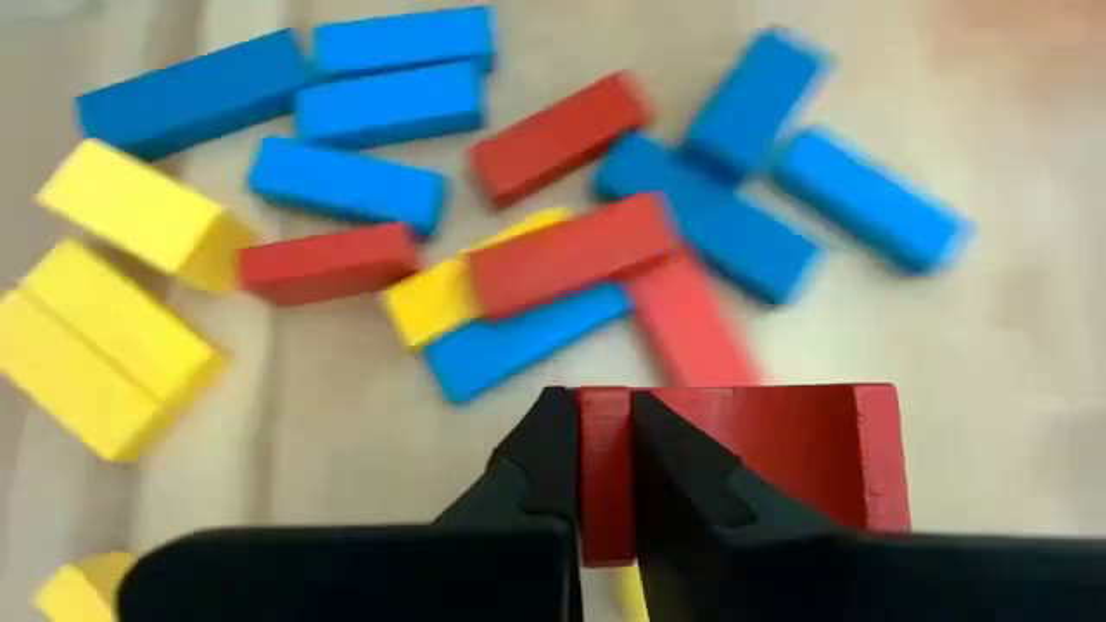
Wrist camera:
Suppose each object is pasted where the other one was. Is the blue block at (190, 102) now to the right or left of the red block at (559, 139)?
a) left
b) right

b

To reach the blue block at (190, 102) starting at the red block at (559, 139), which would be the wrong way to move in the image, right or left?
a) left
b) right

b

